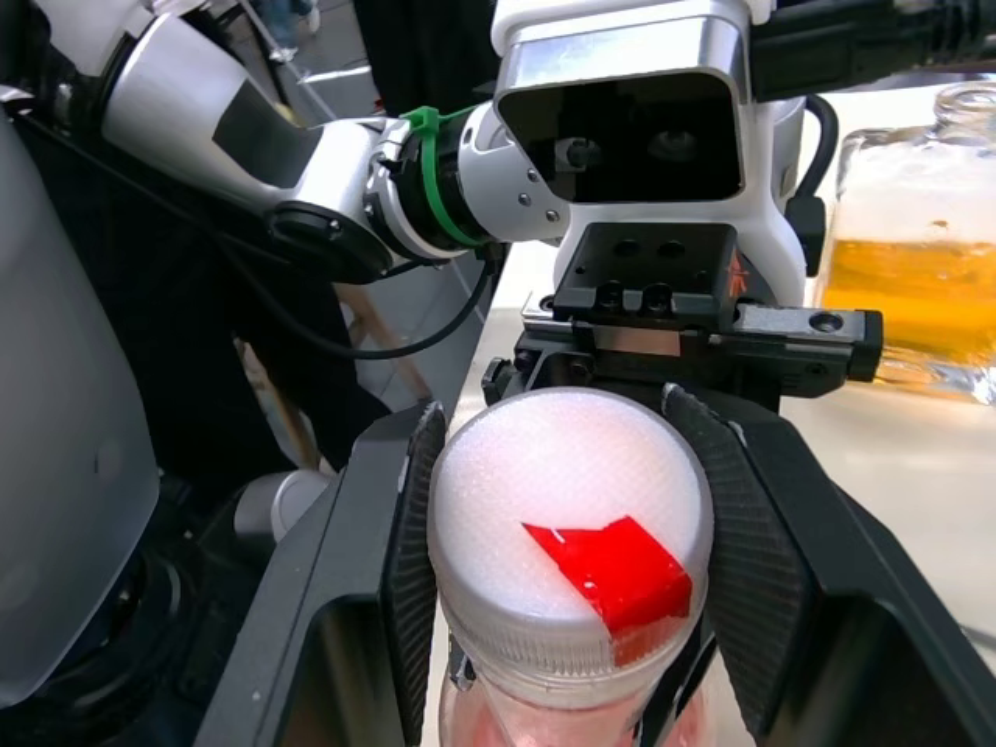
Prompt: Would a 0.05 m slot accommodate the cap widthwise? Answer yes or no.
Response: Yes

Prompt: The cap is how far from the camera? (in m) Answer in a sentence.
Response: Judging by eye, the cap is 0.076 m from the camera.

